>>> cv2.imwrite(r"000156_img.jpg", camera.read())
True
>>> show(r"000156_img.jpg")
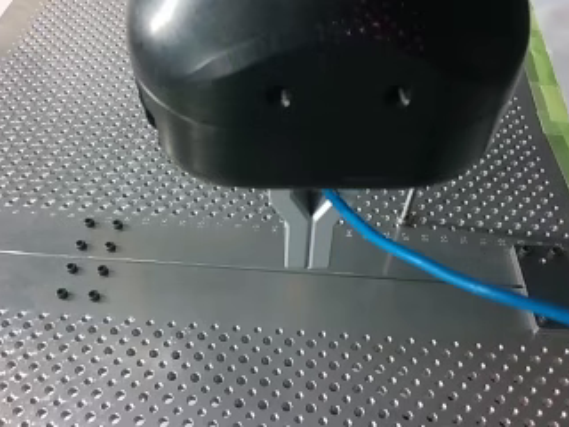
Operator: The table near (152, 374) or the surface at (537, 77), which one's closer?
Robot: Looks like the table near (152, 374).
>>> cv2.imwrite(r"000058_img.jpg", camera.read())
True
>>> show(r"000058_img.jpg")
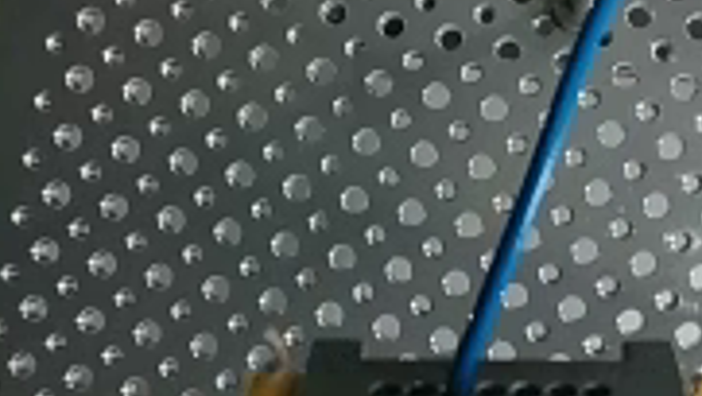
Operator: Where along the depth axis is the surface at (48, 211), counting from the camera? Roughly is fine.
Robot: Estimated at 16in.
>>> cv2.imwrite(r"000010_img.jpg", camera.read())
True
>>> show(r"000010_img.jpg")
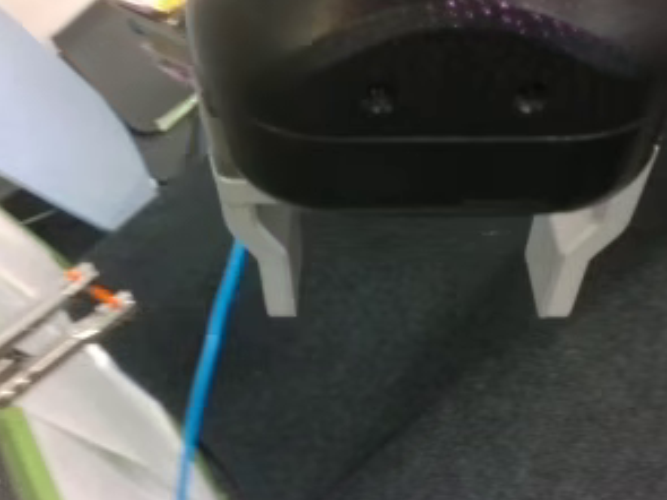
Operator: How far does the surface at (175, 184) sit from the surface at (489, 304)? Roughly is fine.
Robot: Roughly 19in.
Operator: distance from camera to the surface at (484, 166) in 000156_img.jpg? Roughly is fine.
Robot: I'd estimate 26in.
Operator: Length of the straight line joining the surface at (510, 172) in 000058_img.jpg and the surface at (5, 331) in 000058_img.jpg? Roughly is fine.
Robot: It comes to 7in.
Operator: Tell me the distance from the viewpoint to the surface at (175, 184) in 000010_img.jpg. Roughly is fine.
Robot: It's roughly 39in from the lens.
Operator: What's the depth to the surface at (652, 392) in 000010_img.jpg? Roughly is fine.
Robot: Its depth is about 28in.
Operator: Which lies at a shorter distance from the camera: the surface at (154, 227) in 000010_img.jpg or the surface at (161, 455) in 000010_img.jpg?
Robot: Looks like the surface at (161, 455) in 000010_img.jpg.
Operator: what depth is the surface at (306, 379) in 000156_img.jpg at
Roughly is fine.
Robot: Looks like 18in.
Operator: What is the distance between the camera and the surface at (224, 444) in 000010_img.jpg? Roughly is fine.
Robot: That's 38in.
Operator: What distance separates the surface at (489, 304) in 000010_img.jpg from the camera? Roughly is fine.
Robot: Approximately 33in.
